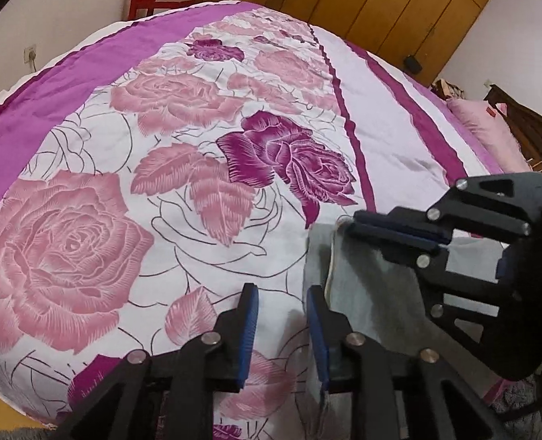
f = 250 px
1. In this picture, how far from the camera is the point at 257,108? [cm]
23.7 cm
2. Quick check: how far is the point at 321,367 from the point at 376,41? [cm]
301.5 cm
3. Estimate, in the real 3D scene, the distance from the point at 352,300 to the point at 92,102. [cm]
26.5 cm
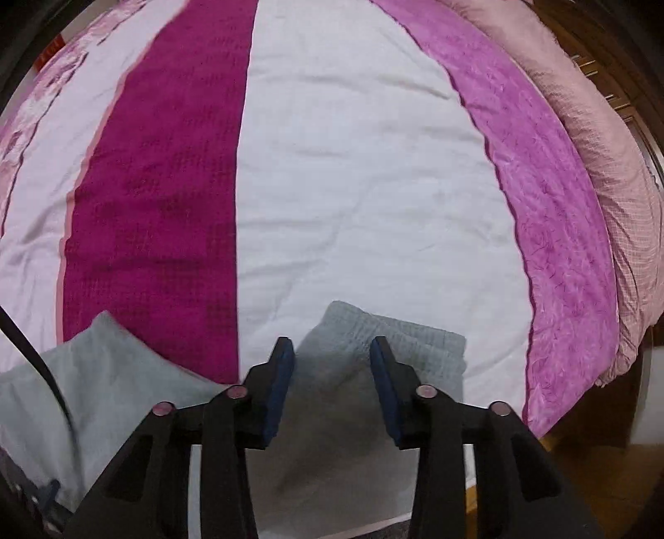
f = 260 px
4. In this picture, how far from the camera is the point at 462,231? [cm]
24.9 cm
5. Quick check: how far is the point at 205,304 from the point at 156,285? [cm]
4.8 cm
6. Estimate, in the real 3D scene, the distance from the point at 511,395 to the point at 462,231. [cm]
20.9 cm
